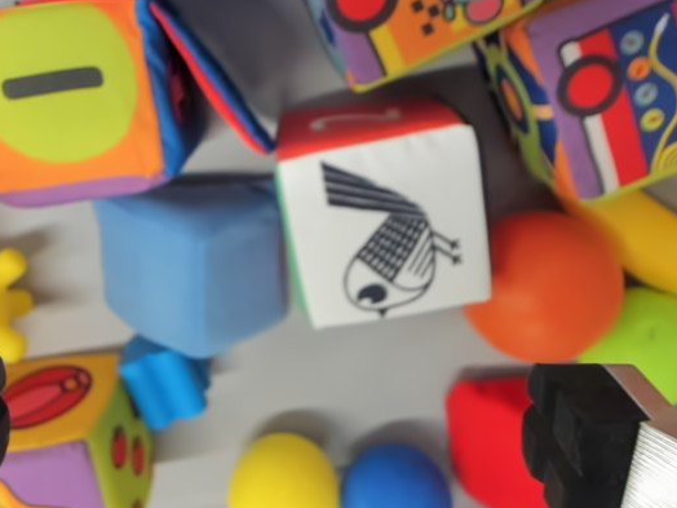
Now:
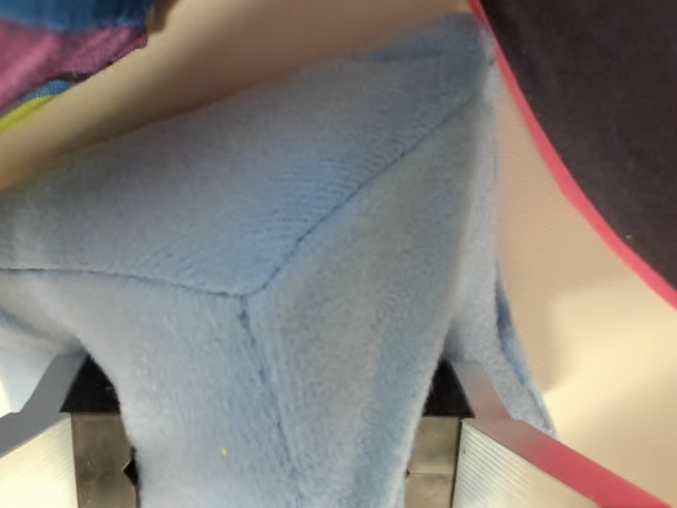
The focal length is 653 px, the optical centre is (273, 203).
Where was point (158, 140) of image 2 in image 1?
[177, 177]
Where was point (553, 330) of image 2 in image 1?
[283, 289]
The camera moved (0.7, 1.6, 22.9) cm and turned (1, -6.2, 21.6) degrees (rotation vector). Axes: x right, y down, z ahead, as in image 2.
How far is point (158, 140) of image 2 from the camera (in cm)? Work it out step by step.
Match in image 1: (177, 177)
Lens distortion: small
Corrected for the turn = (177, 177) rotated by (-1, 6.2, -21.6) degrees = (246, 212)
Disparity in x = 246 - 158 = 88 px
Pixels from centre = 246 - 273 = -27 px
Depth = (focal length * move right - pixels from centre * move ahead) / disparity = (653 * 0.7 - (-27) * 22.9) / 88 = (457.1 - (-618.3)) / 88 = 1075.4 / 88 = 12.2 cm
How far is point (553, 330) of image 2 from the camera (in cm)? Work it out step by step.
Match in image 1: (283, 289)
Lens distortion: small
Corrected for the turn = (283, 289) rotated by (-1, 6.2, -21.6) degrees = (386, 278)
Disparity in x = 386 - 553 = -167 px
Pixels from centre = 386 - 273 = 113 px
Depth = (focal length * move right - pixels from centre * move ahead) / disparity = (653 * 0.7 - 113 * 22.9) / (-167) = (457.1 - 2587.7) / (-167) = -2130.6 / (-167) = 12.8 cm
